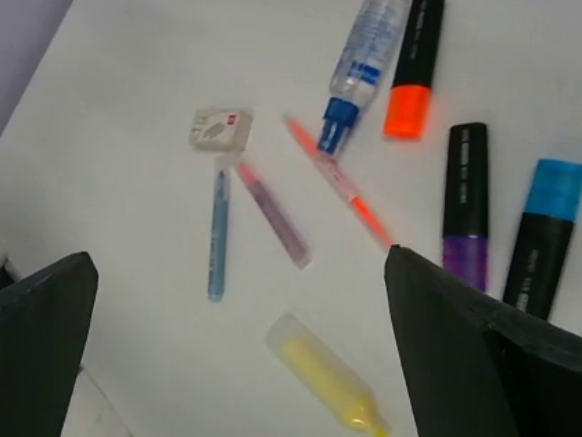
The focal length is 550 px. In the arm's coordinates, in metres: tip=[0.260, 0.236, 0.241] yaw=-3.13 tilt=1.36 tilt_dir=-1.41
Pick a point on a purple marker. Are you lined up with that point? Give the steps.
Purple marker: pixel (464, 203)
Where the gripper would land if lowered straight down: (472, 354)
Error right in the picture ≈ 0.016 m
Error up in the picture ≈ 0.082 m
Picture right, in the arm's axes = (cos(yaw), sin(yaw)) = (cos(-3.13), sin(-3.13)) = (-1.000, -0.012)
Picture up, in the arm's axes = (-sin(yaw), cos(yaw)) = (0.012, -1.000)
Move = error right × picture right + error up × picture up = 0.016 × (-1.000, -0.012) + 0.082 × (0.012, -1.000) = (-0.015, -0.082) m
Goal = tip + move = (0.260, 0.236) + (-0.015, -0.082) = (0.245, 0.154) m
Distance to move = √((-0.015)² + (-0.082)²) = 0.083 m
Lined up (within 0.02 m)? 0.083 ≥ 0.02, so no
